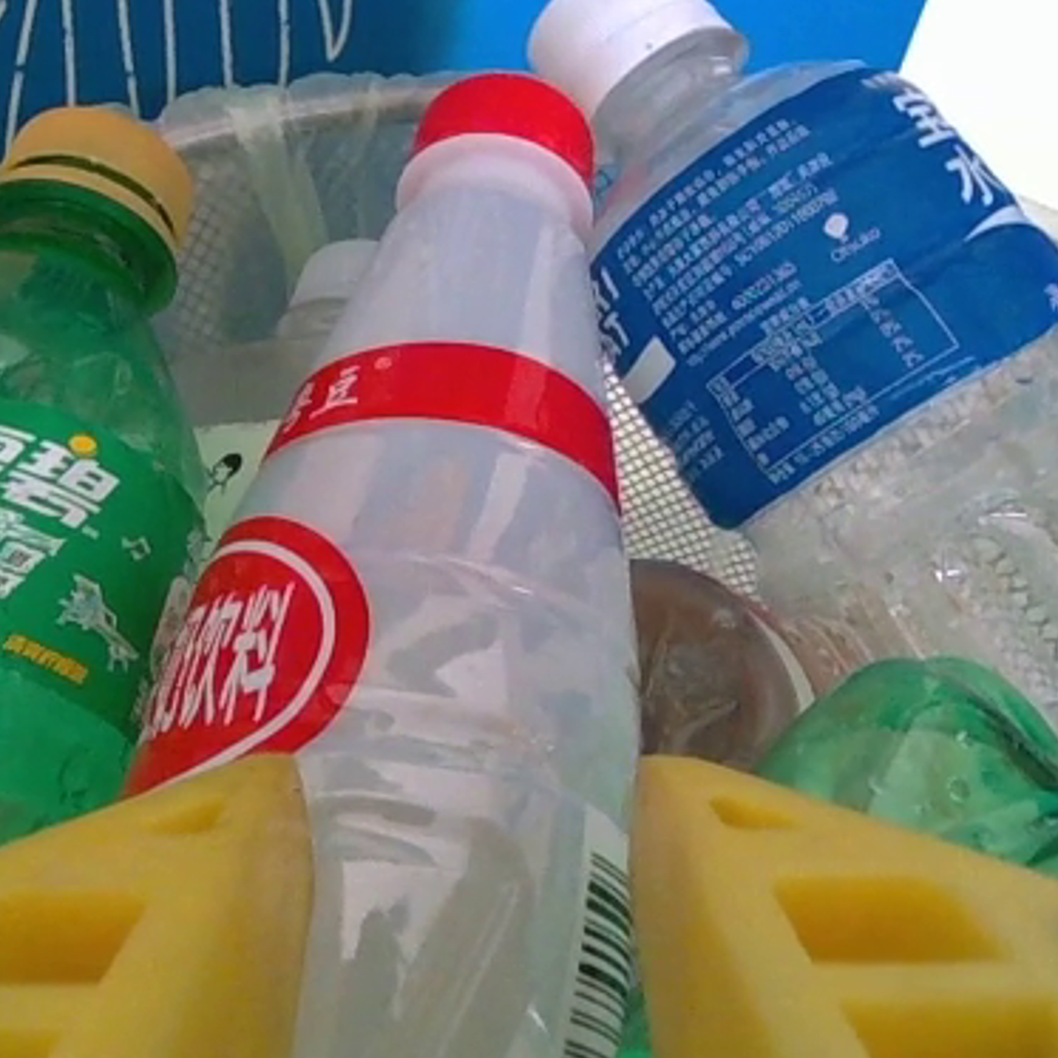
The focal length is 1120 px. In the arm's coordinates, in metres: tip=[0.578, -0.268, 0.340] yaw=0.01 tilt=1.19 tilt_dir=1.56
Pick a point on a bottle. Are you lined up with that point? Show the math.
Bottle: pixel (407, 622)
Where the gripper would land, going straight down: (468, 818)
Gap right in the image ≈ -0.006 m
Gap up in the image ≈ 0.018 m
Image right, in the arm's axes = (cos(yaw), sin(yaw)) = (cos(0.01), sin(0.01)) = (1.000, 0.010)
Image up, in the arm's axes = (-sin(yaw), cos(yaw)) = (-0.010, 1.000)
Move = gap right × image right + gap up × image up = -0.006 × (1.000, 0.010) + 0.018 × (-0.010, 1.000) = (-0.006, 0.018) m
Target = tip + move = (0.578, -0.268) + (-0.006, 0.018) = (0.572, -0.250) m
Length of the move = √((-0.006)² + 0.018²) = 0.019 m
Lined up (within 0.02 m)? 0.019 < 0.02, so yes
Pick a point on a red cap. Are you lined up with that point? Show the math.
Red cap: pixel (494, 103)
Where the gripper would land, going straight down: (468, 818)
Gap right in the image ≈ 0.005 m
Gap up in the image ≈ 0.114 m
Image right, in the arm's axes = (cos(yaw), sin(yaw)) = (cos(0.01), sin(0.01)) = (1.000, 0.010)
Image up, in the arm's axes = (-sin(yaw), cos(yaw)) = (-0.010, 1.000)
Move = gap right × image right + gap up × image up = 0.005 × (1.000, 0.010) + 0.114 × (-0.010, 1.000) = (0.004, 0.114) m
Target = tip + move = (0.578, -0.268) + (0.004, 0.114) = (0.582, -0.154) m
Length of the move = √(0.004² + 0.114²) = 0.114 m
Lined up (within 0.02 m)? 0.114 ≥ 0.02, so no
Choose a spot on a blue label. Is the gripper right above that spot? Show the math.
Blue label: pixel (835, 268)
Where the gripper would land, going straight down: (468, 818)
Gap right in the image ≈ 0.050 m
Gap up in the image ≈ 0.076 m
Image right, in the arm's axes = (cos(yaw), sin(yaw)) = (cos(0.01), sin(0.01)) = (1.000, 0.010)
Image up, in the arm's axes = (-sin(yaw), cos(yaw)) = (-0.010, 1.000)
Move = gap right × image right + gap up × image up = 0.050 × (1.000, 0.010) + 0.076 × (-0.010, 1.000) = (0.049, 0.076) m
Target = tip + move = (0.578, -0.268) + (0.049, 0.076) = (0.627, -0.192) m
Length of the move = √(0.049² + 0.076²) = 0.090 m
Lined up (within 0.02 m)? 0.090 ≥ 0.02, so no
